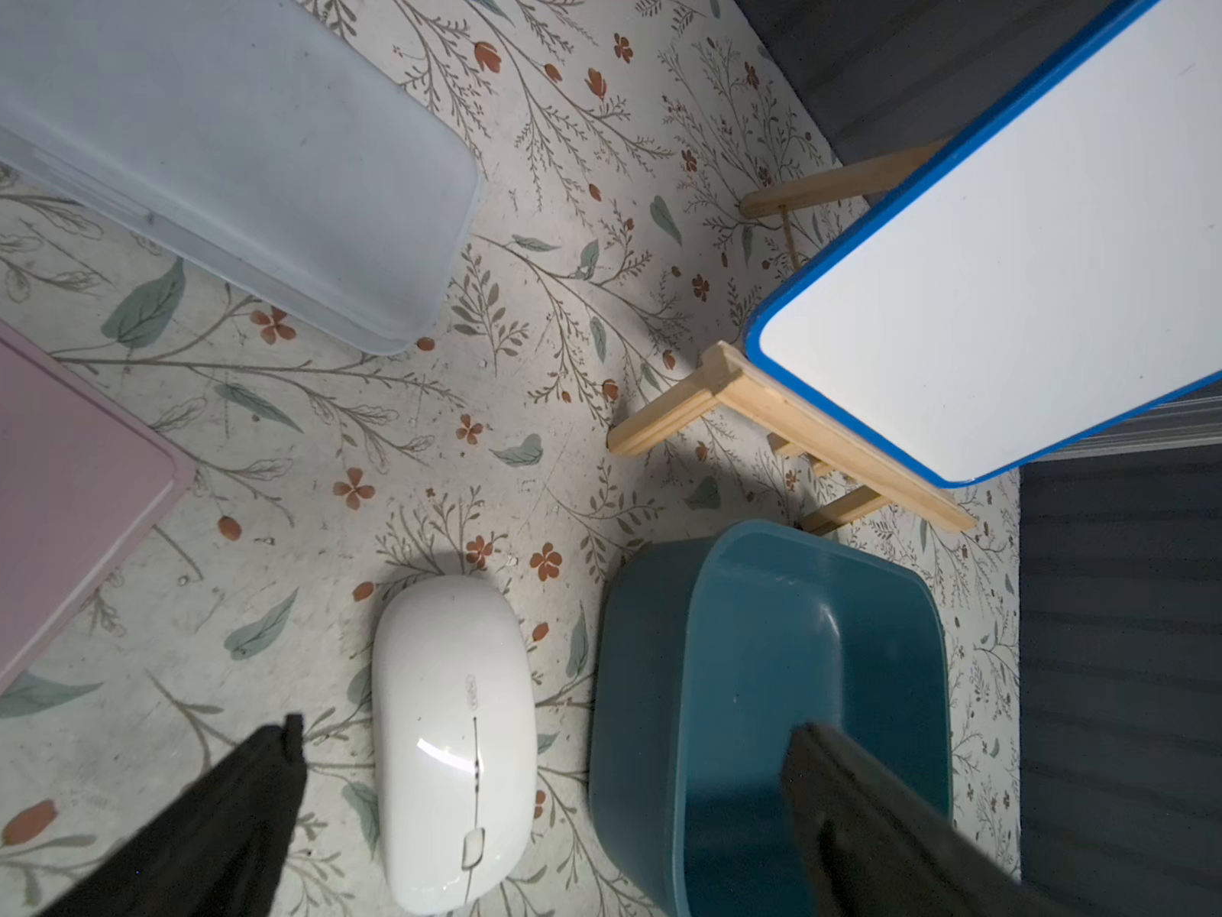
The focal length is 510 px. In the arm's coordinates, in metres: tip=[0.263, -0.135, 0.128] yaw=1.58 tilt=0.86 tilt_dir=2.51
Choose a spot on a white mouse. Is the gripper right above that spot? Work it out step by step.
White mouse: pixel (454, 682)
Spot straight below the gripper: (367, 662)
Offset right in the picture ~ 0.025 m
Offset up in the picture ~ -0.007 m
Picture right, in the arm's axes = (cos(yaw), sin(yaw)) = (cos(1.58), sin(1.58)) = (-0.009, 1.000)
Picture up, in the arm's axes = (-sin(yaw), cos(yaw)) = (-1.000, -0.009)
Move = offset right * picture right + offset up * picture up = 0.025 * (-0.009, 1.000) + (-0.007) * (-1.000, -0.009) = (0.007, 0.025) m
New position = tip + move = (0.263, -0.135) + (0.007, 0.025) = (0.270, -0.110) m
Length of the move = sqrt(0.007**2 + 0.025**2) = 0.026 m
Lined up (within 0.02 m)? 0.026 >= 0.02, so no
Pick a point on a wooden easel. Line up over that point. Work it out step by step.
Wooden easel: pixel (728, 383)
Spot straight below the gripper: (367, 662)
Offset right in the picture ~ 0.109 m
Offset up in the picture ~ 0.093 m
Picture right, in the arm's axes = (cos(yaw), sin(yaw)) = (cos(1.58), sin(1.58)) = (-0.009, 1.000)
Picture up, in the arm's axes = (-sin(yaw), cos(yaw)) = (-1.000, -0.009)
Move = offset right * picture right + offset up * picture up = 0.109 * (-0.009, 1.000) + 0.093 * (-1.000, -0.009) = (-0.094, 0.108) m
New position = tip + move = (0.263, -0.135) + (-0.094, 0.108) = (0.169, -0.027) m
Length of the move = sqrt((-0.094)**2 + 0.108**2) = 0.143 m
Already lined up (within 0.02 m)? 0.143 >= 0.02, so no
